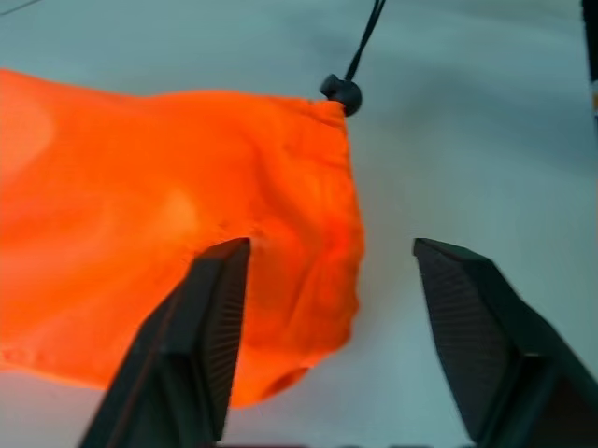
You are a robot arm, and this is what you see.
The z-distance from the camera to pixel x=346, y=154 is 17.8 cm.
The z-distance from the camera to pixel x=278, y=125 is 17.2 cm.
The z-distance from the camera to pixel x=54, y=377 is 12.3 cm.
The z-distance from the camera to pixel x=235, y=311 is 8.2 cm.
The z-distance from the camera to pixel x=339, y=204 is 15.8 cm.
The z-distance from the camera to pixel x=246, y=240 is 9.9 cm.
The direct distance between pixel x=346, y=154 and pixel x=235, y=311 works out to 11.6 cm.
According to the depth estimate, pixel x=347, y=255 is 14.2 cm from the camera.
